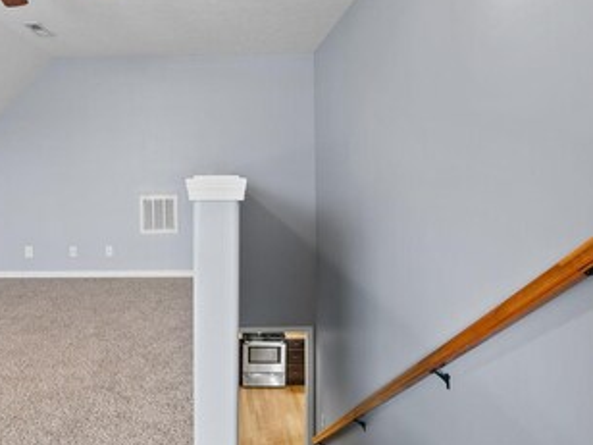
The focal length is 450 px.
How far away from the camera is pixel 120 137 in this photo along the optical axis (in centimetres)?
414

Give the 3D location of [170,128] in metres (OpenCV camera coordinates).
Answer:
(-1.30, -0.96, 4.21)

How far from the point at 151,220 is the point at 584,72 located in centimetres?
377

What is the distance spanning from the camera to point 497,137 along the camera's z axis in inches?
65.8

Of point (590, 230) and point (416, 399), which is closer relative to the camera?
point (590, 230)

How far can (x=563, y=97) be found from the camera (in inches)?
54.0

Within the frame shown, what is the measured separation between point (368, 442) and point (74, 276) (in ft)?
9.78

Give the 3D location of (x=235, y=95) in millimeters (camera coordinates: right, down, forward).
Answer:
(-650, -1284, 4280)

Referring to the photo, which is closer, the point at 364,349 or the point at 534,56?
the point at 534,56

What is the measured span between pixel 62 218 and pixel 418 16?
3.65 m

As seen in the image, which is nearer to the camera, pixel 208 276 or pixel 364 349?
pixel 208 276

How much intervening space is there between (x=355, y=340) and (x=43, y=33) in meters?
3.38

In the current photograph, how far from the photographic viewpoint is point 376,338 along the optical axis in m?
2.94

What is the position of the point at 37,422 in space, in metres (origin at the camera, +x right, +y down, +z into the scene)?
(-1.09, 0.82, 1.79)

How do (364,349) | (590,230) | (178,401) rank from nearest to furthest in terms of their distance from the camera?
(590,230) → (178,401) → (364,349)

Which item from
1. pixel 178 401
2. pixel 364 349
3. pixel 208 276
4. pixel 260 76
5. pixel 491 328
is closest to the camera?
pixel 208 276

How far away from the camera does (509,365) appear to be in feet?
5.58

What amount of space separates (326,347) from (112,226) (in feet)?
7.56

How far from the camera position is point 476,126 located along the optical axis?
5.85ft

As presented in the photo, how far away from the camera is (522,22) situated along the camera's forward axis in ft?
4.90

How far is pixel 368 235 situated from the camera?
3027 mm

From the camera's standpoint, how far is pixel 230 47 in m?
3.96

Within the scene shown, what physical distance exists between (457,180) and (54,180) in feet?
12.2
